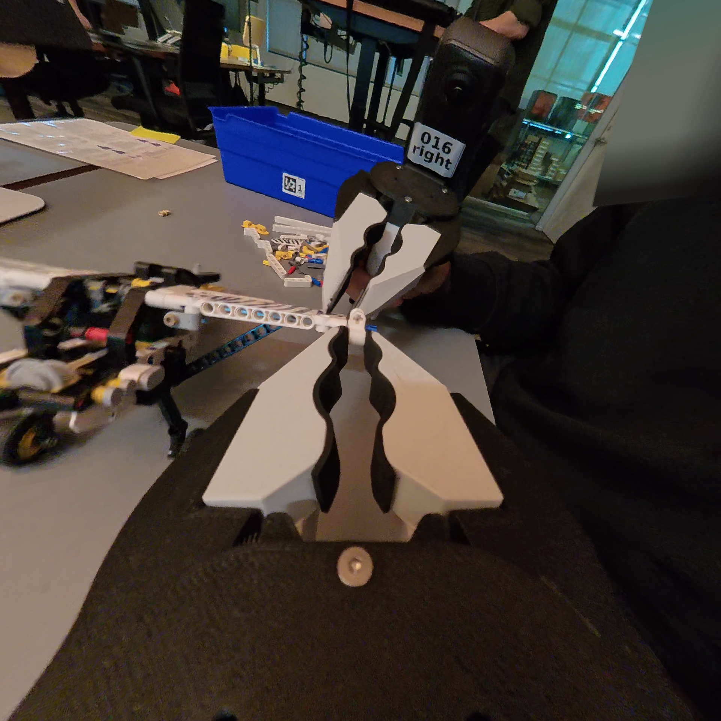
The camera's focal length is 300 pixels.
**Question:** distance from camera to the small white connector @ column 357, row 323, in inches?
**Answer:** 5.7 in

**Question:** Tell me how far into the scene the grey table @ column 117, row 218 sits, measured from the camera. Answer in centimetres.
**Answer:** 37.4 cm

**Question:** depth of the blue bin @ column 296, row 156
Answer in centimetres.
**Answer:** 47.4 cm

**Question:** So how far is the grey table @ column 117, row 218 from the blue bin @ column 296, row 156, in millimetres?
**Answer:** 267 mm

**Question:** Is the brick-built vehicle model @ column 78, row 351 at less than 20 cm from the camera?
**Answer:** yes

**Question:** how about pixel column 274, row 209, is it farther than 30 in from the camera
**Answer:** no

